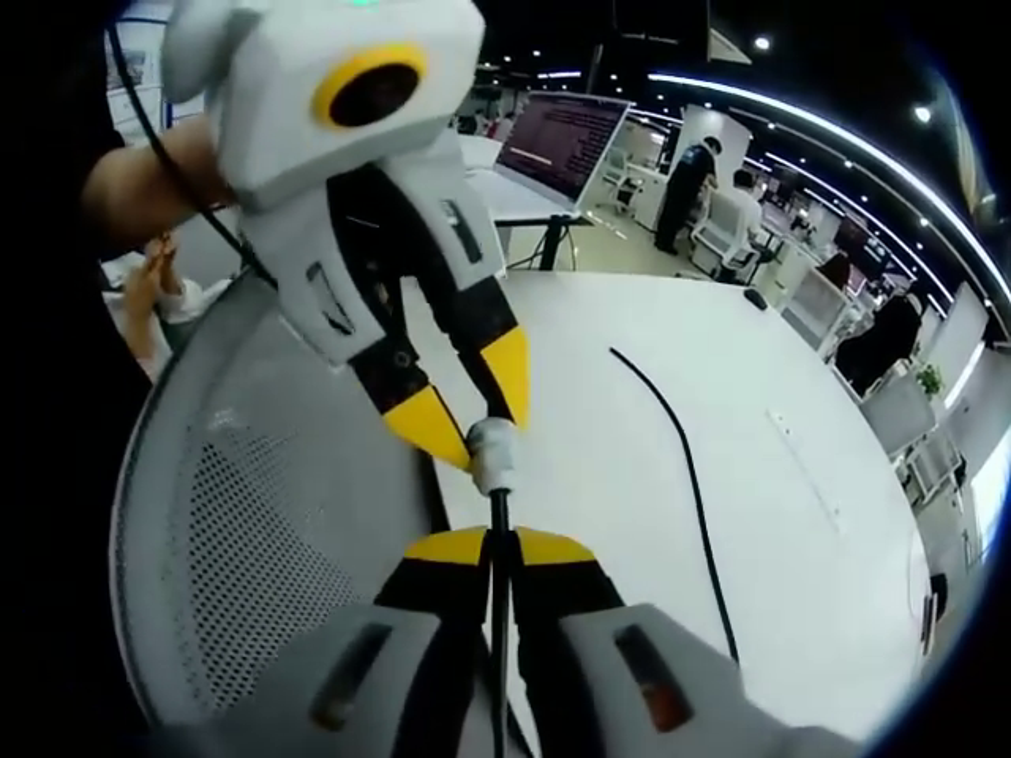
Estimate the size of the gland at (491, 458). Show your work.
True size ≈ 2.9 cm
Opposite edges: (491, 417), (491, 493)
Apparent size = 493 − 417 = 76 px
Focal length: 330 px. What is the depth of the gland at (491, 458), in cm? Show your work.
Distance = focal length × true size ÷ apparent size = 330 × 2.9 ÷ 76 = 12.6 cm
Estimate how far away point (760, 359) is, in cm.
60.6
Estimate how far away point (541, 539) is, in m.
0.102
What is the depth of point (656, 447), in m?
0.390
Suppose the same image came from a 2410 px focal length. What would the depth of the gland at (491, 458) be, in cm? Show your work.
Distance = focal length × true size ÷ apparent size = 2410 × 2.9 ÷ 76 = 92.0 cm
